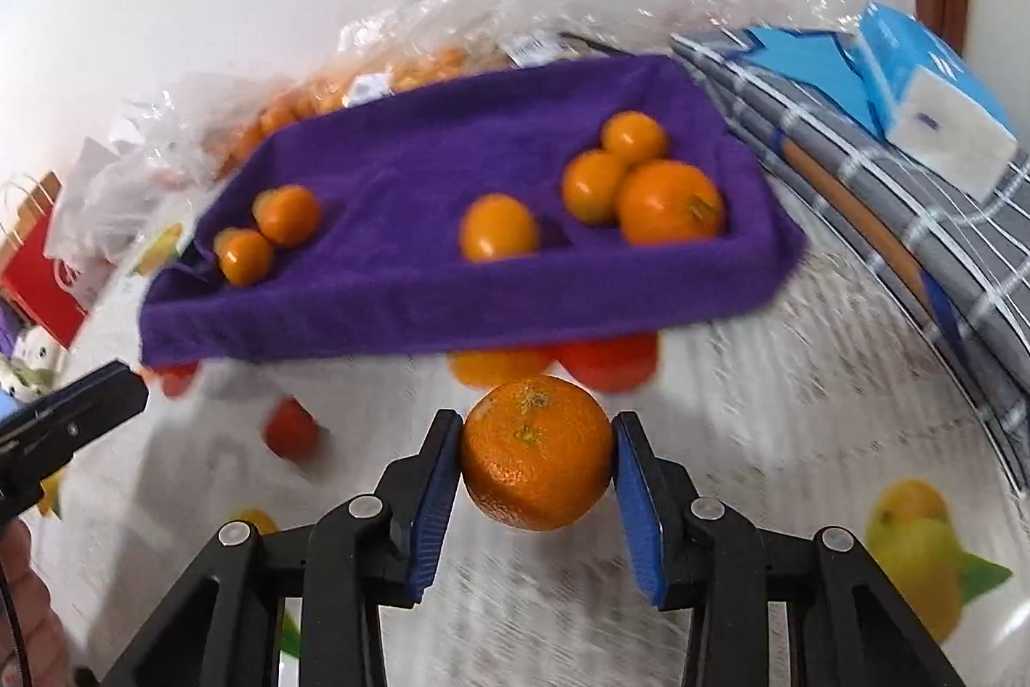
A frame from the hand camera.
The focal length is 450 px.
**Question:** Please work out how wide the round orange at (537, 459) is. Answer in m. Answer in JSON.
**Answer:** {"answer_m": 0.037}

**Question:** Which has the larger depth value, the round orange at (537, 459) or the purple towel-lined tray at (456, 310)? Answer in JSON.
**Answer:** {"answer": "purple towel-lined tray"}

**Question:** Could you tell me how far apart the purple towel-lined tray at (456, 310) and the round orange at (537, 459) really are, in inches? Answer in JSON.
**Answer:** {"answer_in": 3.1}

